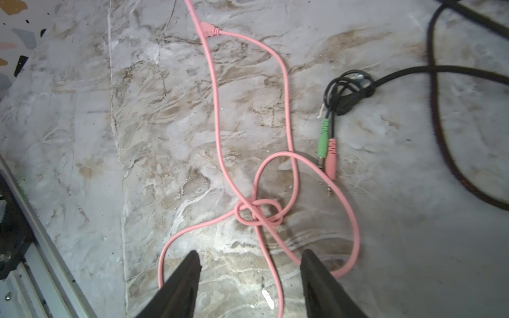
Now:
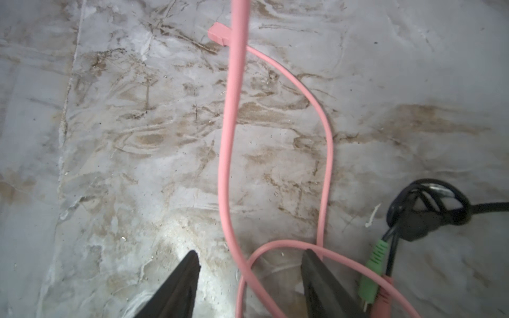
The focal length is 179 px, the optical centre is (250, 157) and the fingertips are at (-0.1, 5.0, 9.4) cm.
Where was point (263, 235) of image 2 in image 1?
[254, 144]
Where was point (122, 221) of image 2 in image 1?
[163, 165]
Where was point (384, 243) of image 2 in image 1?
[326, 119]
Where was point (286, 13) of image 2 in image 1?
[246, 2]
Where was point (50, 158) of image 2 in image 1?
[109, 143]
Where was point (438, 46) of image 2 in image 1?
out of view
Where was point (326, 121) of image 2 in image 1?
[282, 63]
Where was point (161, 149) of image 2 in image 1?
[179, 114]
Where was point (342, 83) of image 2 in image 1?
[290, 35]
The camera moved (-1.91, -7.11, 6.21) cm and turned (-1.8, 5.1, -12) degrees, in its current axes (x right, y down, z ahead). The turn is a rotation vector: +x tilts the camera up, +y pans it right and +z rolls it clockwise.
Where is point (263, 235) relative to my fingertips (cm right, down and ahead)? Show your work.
Match in image 1: (254, 144)
Lens distortion: small
With the camera's turn undone = (254, 144) rotated by (1.8, -5.1, 12) degrees = (241, 138)
Parallax in y = 138 - 235 = -97 px
Pixels from centre = 138 - 157 = -19 px
Depth = (focal length × move down - pixels from centre × move ahead) / parallax = (179 × (-7.11) - (-19) × 6.21) / (-97) = (-1272.69 - (-117.99)) / (-97) = -1154.7 / (-97) = 11.9 cm
Right of the camera ≈ 0.9 cm
Down from the camera ≈ 4.9 cm
Offset = (right, down, depth) - fingertips = (0.9, 4.9, 11.9) - (-0.1, 5.0, 9.4) = (1.0, -0.1, 2.5) cm
Between the fingers? no
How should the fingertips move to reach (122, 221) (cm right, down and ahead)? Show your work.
Match in image 1: (163, 165)
Lens distortion: small
With the camera's turn undone = (163, 165) rotated by (1.8, -5.1, 12) degrees = (143, 139)
Parallax in y = 139 - 221 = -82 px
Pixels from centre = 139 - 157 = -18 px
Depth = (focal length × move down - pixels from centre × move ahead) / parallax = (179 × (-7.11) - (-18) × 6.21) / (-82) = (-1272.69 - (-111.78)) / (-82) = -1160.91 / (-82) = 14.2 cm
Right of the camera ≈ -10.2 cm
Down from the camera ≈ 4.8 cm
Offset = (right, down, depth) - fingertips = (-10.2, 4.8, 14.2) - (-0.1, 5.0, 9.4) = (-10.1, -0.2, 4.8) cm
Between the fingers? no
